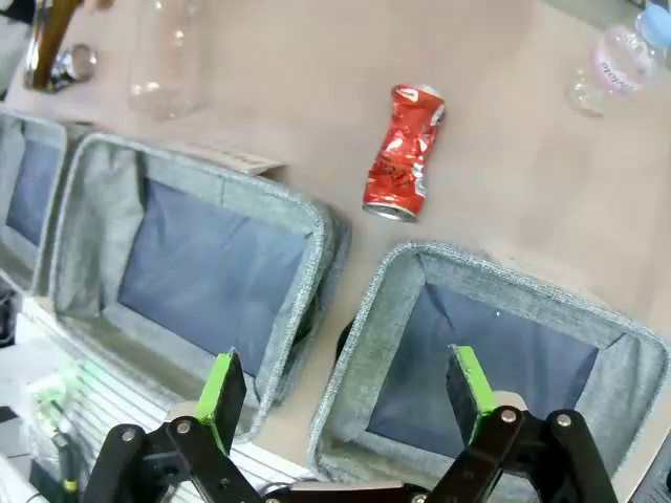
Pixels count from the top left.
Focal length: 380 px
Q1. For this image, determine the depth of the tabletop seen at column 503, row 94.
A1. 13.4in

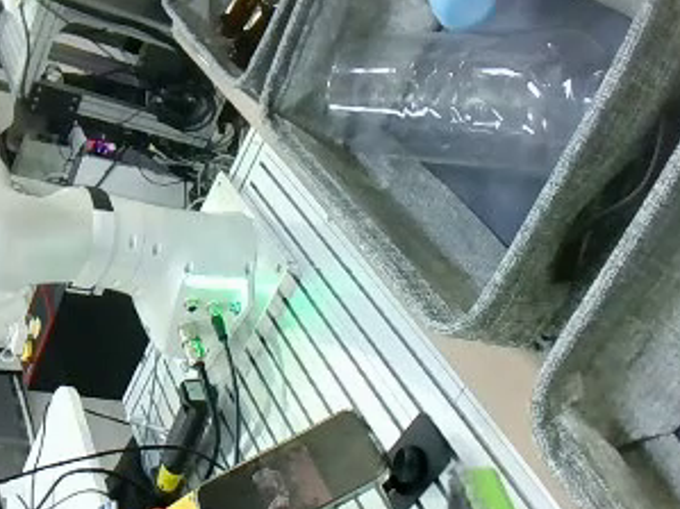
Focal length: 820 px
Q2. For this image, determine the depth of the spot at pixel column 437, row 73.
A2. 23.0in

